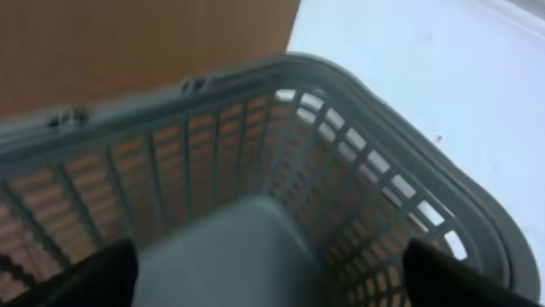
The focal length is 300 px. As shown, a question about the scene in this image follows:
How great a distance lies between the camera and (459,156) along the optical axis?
0.46 m

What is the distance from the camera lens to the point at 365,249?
373 millimetres

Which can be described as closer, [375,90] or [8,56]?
[8,56]

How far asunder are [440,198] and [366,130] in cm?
9.5

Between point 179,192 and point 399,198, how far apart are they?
250mm

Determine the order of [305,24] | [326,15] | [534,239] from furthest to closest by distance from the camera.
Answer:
[305,24] > [326,15] > [534,239]

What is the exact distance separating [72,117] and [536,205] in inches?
21.83

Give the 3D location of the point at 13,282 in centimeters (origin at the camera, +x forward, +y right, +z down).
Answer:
(28.4, -25.5, 12.7)

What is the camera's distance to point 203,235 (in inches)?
17.13

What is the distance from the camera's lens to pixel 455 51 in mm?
404

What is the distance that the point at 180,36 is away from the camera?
0.42m

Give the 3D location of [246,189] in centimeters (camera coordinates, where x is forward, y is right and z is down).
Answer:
(45.9, -4.1, 5.6)

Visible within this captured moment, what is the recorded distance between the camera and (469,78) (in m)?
0.41

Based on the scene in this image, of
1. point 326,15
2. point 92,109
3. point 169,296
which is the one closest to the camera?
point 92,109

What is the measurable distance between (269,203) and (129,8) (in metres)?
0.34

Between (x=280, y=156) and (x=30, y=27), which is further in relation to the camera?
(x=280, y=156)

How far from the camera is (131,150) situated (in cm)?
26.4

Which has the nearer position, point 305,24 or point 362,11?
point 362,11

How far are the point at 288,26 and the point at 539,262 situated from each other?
555 mm

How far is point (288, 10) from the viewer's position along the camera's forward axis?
0.53 meters

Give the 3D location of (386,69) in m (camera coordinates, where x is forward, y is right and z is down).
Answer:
(0.488, 0.187, -0.138)

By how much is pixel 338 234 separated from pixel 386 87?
0.864 feet

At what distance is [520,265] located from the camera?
22.2 cm
